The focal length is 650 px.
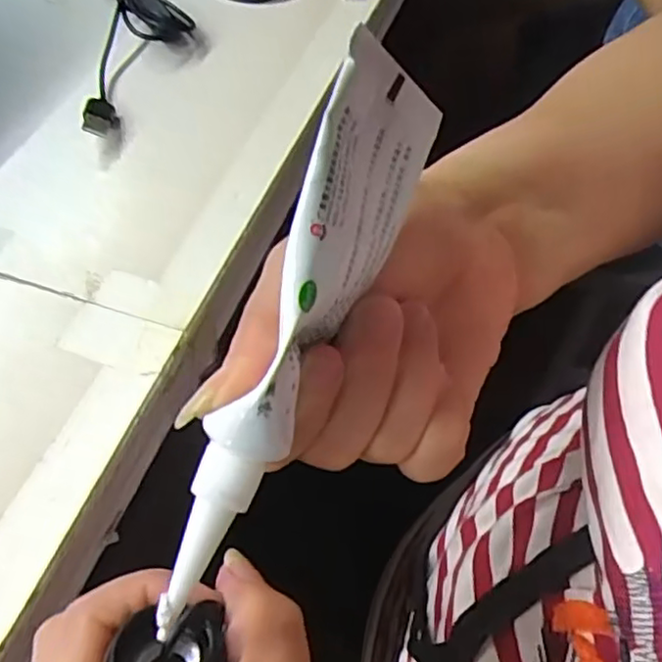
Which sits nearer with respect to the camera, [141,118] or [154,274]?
[154,274]

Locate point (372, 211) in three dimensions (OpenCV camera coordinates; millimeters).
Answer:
(11, -31, 171)

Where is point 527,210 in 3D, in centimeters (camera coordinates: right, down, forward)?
(6.5, -4.0, 21.7)

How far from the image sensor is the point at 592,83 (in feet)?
0.91

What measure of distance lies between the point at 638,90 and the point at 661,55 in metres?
0.03

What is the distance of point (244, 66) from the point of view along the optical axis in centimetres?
37.4

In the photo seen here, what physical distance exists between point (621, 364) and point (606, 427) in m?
0.02

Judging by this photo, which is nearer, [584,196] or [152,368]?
[584,196]

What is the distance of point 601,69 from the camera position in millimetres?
284

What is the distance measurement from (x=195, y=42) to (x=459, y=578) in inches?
12.66

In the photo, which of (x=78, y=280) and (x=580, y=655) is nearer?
(x=580, y=655)

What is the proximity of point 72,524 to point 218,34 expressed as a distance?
293 millimetres

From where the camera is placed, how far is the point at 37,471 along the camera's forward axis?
238 millimetres

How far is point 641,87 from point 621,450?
16.5cm

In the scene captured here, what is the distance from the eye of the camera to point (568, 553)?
0.764ft

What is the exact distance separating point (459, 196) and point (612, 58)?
14.7cm

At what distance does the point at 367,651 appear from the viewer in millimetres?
374

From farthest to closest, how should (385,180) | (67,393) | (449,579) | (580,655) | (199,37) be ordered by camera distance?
(199,37)
(449,579)
(67,393)
(580,655)
(385,180)

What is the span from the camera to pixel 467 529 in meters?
0.29

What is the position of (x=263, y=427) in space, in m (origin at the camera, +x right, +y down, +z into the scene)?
(-0.015, 0.022, 0.146)

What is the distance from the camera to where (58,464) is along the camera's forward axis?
23.9 cm

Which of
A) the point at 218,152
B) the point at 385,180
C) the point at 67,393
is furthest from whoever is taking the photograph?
the point at 218,152

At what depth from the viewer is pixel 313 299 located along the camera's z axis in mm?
149
